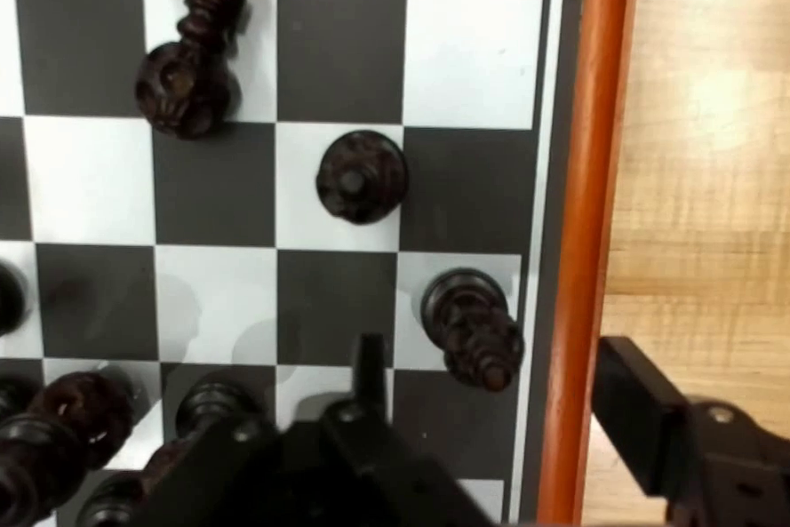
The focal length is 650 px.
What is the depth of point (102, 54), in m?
0.200
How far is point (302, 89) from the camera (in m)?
0.200
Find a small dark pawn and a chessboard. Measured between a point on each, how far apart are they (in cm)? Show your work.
Small dark pawn: at (362, 177), depth ≈ 14.2 cm
Chessboard: at (187, 261), depth ≈ 21.3 cm
Difference in the image plane ≈ 6.0 cm
Depth difference = 21.3 − 14.2 = 7.1 cm
Distance = √(difference in the image plane² + depth difference²) = √(6.0² + 7.1²) = 9.3 cm
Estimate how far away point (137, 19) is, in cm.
19.7
